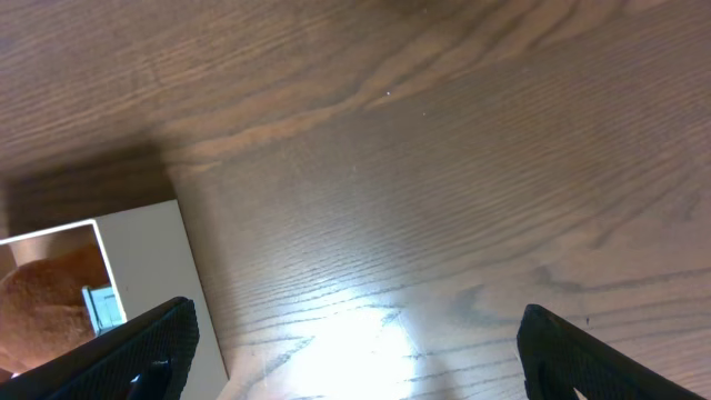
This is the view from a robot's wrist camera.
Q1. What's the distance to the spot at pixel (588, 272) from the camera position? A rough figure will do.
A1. 0.31 metres.

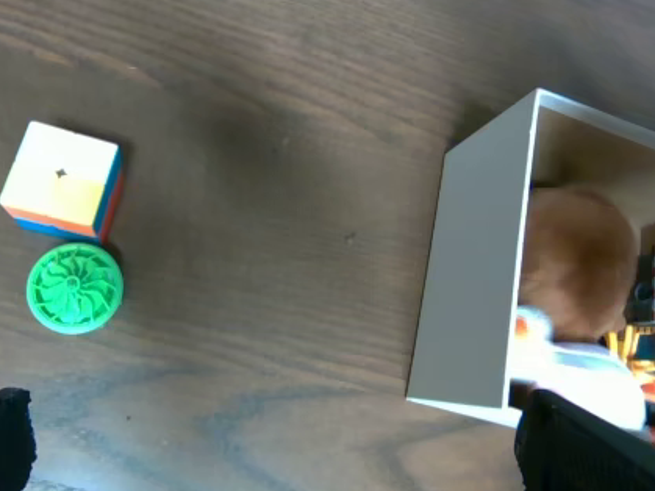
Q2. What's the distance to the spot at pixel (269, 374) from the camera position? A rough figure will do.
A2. 0.32 metres.

